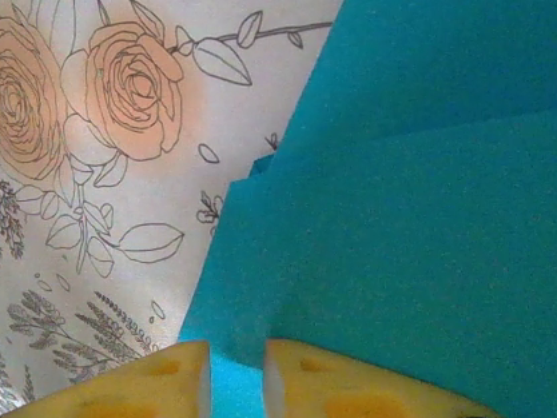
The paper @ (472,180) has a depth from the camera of 61 millimeters.
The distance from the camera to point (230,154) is 85 millimeters.
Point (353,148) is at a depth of 69 millimeters.
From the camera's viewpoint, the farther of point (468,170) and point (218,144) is point (218,144).
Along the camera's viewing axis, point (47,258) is 130 millimeters out.
